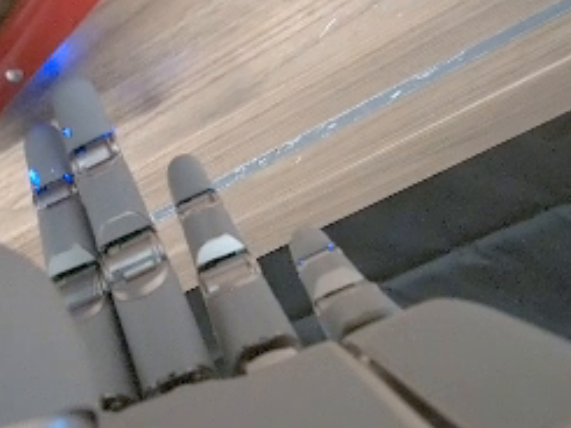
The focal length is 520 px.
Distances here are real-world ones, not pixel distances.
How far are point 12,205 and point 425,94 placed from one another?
0.835 feet

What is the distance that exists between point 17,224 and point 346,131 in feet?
0.686

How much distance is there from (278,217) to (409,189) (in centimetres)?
18.7

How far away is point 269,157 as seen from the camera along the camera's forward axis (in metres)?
0.324

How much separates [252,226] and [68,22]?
328 millimetres

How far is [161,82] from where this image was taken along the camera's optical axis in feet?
0.644

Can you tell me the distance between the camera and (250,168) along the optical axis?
1.072 ft

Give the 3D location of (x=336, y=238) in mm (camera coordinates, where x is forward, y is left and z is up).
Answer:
(586, -46, -25)

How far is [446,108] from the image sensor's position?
1.354ft

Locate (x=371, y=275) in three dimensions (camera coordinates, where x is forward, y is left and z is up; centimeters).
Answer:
(57.2, -7.8, -5.8)

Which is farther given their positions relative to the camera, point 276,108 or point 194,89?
point 276,108

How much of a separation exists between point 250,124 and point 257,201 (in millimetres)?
126

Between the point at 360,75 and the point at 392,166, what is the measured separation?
207 millimetres

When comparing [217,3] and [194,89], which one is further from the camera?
[194,89]

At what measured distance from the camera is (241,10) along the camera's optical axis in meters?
0.186

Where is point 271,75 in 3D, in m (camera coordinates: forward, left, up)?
(0.238, 0.008, 0.055)

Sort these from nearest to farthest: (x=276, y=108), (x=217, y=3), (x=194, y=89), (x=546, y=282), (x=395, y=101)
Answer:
(x=217, y=3), (x=194, y=89), (x=276, y=108), (x=395, y=101), (x=546, y=282)

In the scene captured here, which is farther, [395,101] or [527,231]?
[527,231]

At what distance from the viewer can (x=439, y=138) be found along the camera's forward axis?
0.472 metres

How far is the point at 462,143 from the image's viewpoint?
0.528 m

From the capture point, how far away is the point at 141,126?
21.6 centimetres

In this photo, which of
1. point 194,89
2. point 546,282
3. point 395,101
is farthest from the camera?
point 546,282

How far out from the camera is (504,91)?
0.441 metres
